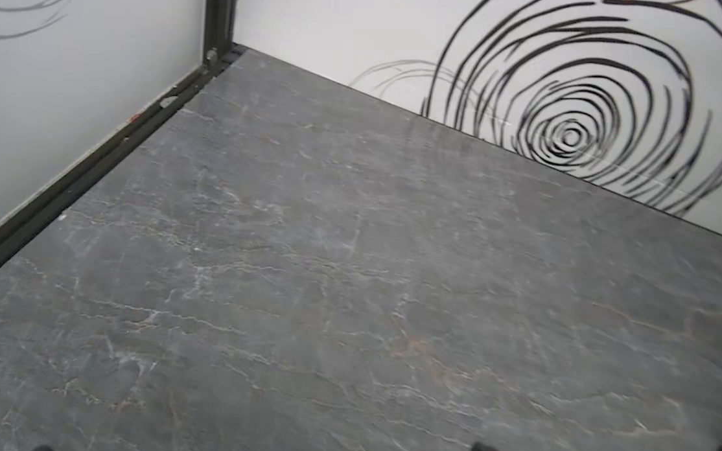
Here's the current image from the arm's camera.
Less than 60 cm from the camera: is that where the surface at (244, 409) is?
Yep.

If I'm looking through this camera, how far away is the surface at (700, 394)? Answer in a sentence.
The surface at (700, 394) lies at roughly 37.0 cm from the camera.

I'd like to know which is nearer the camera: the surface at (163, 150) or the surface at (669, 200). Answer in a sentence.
From the camera's viewpoint, the closer of the surface at (163, 150) and the surface at (669, 200) is the surface at (163, 150).

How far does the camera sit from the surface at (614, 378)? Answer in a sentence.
The image puts the surface at (614, 378) at a depth of 35.2 cm.

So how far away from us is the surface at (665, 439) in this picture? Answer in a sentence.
The surface at (665, 439) is at a depth of 33.1 cm.

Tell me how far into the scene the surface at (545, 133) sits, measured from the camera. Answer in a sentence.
The depth of the surface at (545, 133) is 55.8 cm.

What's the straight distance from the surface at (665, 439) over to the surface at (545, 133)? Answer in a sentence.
The straight-line distance between the surface at (665, 439) and the surface at (545, 133) is 32.1 cm.

